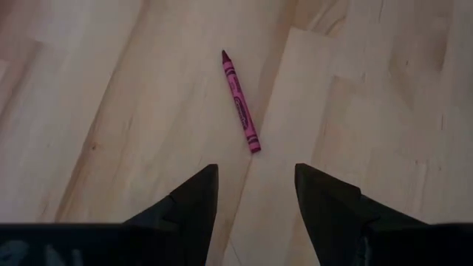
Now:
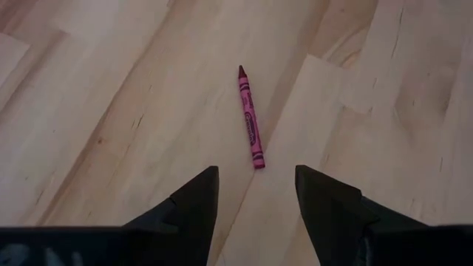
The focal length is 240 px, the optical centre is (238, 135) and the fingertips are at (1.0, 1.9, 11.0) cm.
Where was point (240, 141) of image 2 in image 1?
[233, 127]
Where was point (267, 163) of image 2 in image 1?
[263, 146]
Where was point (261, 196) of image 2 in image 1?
[261, 179]
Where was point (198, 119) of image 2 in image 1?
[188, 111]
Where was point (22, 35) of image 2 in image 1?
out of view
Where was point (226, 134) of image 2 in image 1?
[218, 122]
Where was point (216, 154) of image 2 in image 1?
[211, 145]
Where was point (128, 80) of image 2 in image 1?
[112, 82]
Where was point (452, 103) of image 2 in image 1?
[448, 56]
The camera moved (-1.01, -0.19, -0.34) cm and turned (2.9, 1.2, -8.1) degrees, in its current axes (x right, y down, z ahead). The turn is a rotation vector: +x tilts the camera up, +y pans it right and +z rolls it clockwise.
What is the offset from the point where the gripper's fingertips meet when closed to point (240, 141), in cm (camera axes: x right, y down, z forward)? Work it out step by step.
Match in image 1: (233, 127)
Lens distortion: small
Corrected for the turn = (233, 127) rotated by (-2.9, -1.2, 8.1) degrees = (228, 138)
Parallax in x = 228 - 240 = -12 px
Pixels from centre = 228 - 238 = -10 px
Depth = (focal length × move right - pixels from centre × move ahead) / parallax = (240 × (-1.01) - (-10) × (-0.34)) / (-12) = (-242.4 - 3.4) / (-12) = -245.8 / (-12) = 20.5 cm
Right of the camera = (x - centre x) × depth / focal length = (240 - 238) × 20.5 / 240 = 0.2 cm
Down from the camera = (y - centre y) × depth / focal length = (141 - 135) × 20.5 / 240 = 0.5 cm
Offset = (right, down, depth) - fingertips = (0.2, 0.5, 20.5) - (1.0, 1.9, 11.0) = (-0.8, -1.4, 9.5) cm
If I closed now, would that point be between the fingertips? no
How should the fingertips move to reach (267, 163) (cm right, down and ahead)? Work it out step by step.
Match in image 1: (263, 146)
Lens distortion: small
Corrected for the turn = (263, 146) rotated by (-2.9, -1.2, 8.1) degrees = (255, 161)
Parallax in x = 255 - 267 = -12 px
Pixels from centre = 255 - 238 = 17 px
Depth = (focal length × move right - pixels from centre × move ahead) / parallax = (240 × (-1.01) - 17 × (-0.34)) / (-12) = (-242.4 - (-5.78)) / (-12) = -236.62 / (-12) = 19.7 cm
Right of the camera = (x - centre x) × depth / focal length = (267 - 238) × 19.7 / 240 = 2.4 cm
Down from the camera = (y - centre y) × depth / focal length = (163 - 135) × 19.7 / 240 = 2.3 cm
Offset = (right, down, depth) - fingertips = (2.4, 2.3, 19.7) - (1.0, 1.9, 11.0) = (1.4, 0.4, 8.7) cm
If I closed now, would that point be between the fingertips? no
